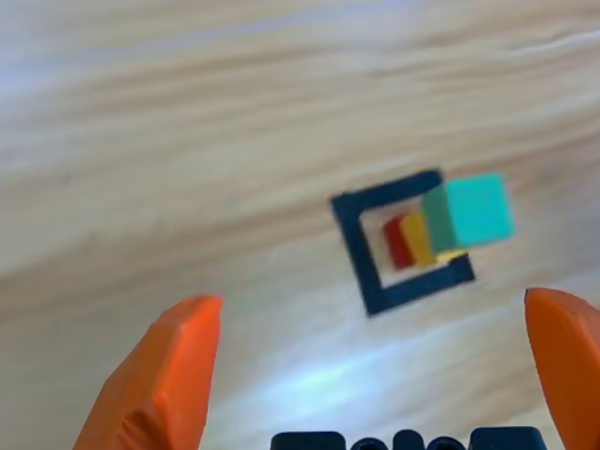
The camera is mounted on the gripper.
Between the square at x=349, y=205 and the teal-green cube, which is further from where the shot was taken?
square
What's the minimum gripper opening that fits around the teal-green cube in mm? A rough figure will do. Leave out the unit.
57
